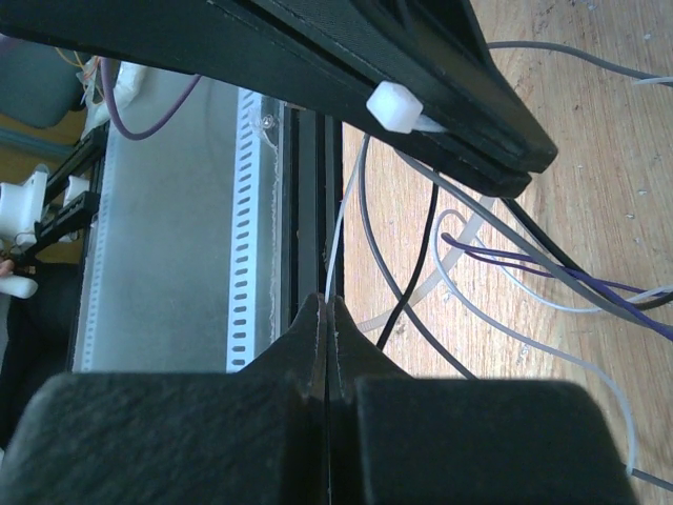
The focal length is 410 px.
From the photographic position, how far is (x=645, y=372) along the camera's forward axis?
16.8 centimetres

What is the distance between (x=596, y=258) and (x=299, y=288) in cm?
19.5

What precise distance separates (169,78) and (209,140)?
0.551ft

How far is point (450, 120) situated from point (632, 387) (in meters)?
0.157

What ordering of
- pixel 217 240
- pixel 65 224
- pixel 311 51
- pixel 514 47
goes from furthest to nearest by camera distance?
pixel 65 224, pixel 217 240, pixel 514 47, pixel 311 51

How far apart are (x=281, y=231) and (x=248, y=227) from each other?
45 millimetres

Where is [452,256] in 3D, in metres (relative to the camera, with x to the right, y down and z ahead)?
(0.064, 0.001, 0.234)

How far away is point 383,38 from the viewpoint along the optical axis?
77 mm

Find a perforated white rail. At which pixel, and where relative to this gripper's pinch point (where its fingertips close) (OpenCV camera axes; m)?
(244,233), offset (-0.079, -0.038, 0.219)

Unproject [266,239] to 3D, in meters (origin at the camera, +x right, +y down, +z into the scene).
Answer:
(-0.061, -0.013, 0.345)

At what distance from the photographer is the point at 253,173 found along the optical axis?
37.3 cm

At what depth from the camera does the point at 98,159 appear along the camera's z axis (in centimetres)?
70.0

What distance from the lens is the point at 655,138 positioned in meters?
0.179

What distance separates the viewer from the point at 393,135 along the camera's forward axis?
88 millimetres

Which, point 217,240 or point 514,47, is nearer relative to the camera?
point 514,47

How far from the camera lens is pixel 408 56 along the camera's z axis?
77 mm

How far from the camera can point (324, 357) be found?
0.089 metres

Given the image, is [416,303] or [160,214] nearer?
[416,303]
